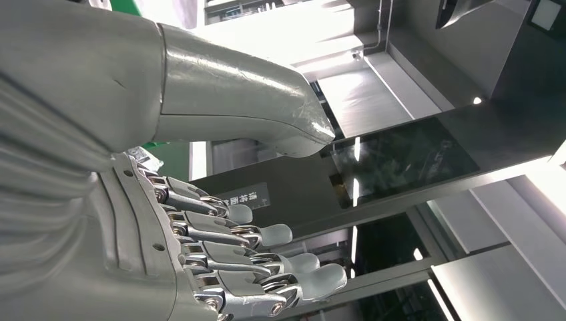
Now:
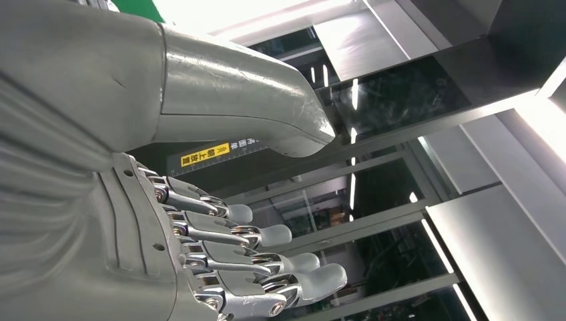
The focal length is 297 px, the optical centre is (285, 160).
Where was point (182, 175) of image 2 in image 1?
hidden
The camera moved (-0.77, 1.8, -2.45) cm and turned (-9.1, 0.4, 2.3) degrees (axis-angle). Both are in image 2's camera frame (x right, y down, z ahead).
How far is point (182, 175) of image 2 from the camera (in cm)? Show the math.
Match in image 1: hidden, so can't triangulate
Estimated depth ≈ 48.1 cm
